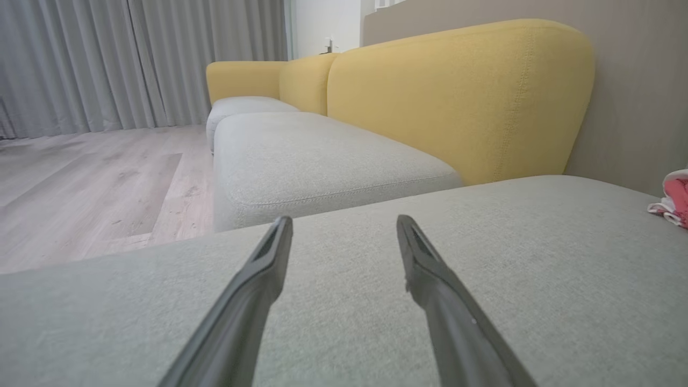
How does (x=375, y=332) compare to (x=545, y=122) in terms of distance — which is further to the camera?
(x=545, y=122)

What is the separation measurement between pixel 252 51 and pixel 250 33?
0.645 feet

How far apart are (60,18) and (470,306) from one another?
3908mm

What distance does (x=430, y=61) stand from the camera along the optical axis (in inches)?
29.84

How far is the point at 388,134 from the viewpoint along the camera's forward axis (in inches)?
38.89

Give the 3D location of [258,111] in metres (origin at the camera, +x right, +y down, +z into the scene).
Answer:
(-0.514, -0.566, 1.580)

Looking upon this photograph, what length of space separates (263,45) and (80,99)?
6.559 feet

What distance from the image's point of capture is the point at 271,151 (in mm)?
647

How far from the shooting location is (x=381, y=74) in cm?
99.0

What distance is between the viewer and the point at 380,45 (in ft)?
3.383

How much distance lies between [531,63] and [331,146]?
0.478 meters

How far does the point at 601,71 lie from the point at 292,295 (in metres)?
0.895

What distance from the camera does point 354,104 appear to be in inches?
47.71

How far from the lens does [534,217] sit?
0.318 metres

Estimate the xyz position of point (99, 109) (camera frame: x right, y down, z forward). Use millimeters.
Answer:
(-2586, -1006, 2657)

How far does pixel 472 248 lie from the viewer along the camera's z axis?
25.6 cm

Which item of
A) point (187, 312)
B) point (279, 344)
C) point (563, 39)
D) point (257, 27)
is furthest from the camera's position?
point (257, 27)

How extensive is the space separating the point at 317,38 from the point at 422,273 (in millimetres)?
2664

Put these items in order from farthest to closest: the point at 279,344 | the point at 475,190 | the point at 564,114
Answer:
the point at 564,114
the point at 475,190
the point at 279,344

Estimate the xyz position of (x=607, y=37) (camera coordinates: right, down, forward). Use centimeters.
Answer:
(63.9, -40.6, 59.3)

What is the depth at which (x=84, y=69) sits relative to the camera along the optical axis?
2485 millimetres

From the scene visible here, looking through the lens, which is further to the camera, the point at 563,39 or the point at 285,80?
the point at 285,80
